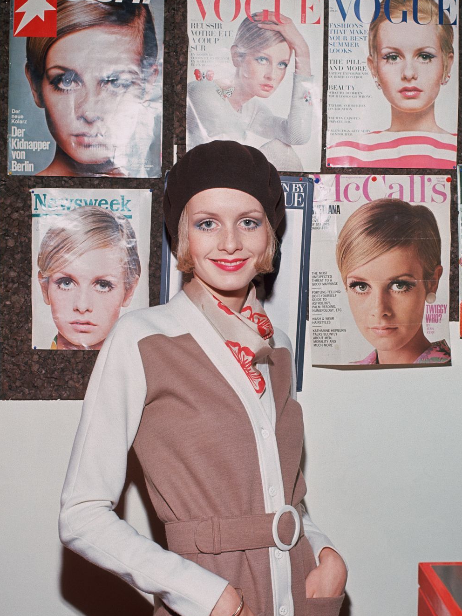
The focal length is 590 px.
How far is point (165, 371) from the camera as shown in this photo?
1.08 m

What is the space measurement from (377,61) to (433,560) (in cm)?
129

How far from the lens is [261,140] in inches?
59.0

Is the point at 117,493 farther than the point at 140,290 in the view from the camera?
No

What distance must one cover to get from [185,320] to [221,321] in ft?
0.23

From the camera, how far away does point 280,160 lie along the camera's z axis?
59.2 inches

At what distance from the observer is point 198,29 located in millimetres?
1481

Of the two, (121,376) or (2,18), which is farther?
(2,18)

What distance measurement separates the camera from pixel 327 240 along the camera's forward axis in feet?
5.01

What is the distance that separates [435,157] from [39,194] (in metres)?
1.01

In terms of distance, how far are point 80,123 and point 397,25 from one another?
83 centimetres

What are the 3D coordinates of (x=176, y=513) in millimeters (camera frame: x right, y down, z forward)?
(-98, 371, 1073)

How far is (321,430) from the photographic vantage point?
60.5 inches

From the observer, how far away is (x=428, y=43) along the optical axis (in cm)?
151

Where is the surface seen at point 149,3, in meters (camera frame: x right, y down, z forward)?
(-0.20, -0.76, 1.47)

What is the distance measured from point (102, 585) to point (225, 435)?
2.34ft

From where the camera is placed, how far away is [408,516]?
1.55 meters

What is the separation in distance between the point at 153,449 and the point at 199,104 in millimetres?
867

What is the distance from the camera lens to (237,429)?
1.08 m

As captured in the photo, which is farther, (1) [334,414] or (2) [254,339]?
(1) [334,414]

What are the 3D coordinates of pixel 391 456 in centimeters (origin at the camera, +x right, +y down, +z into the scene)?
(42, 39, 155)
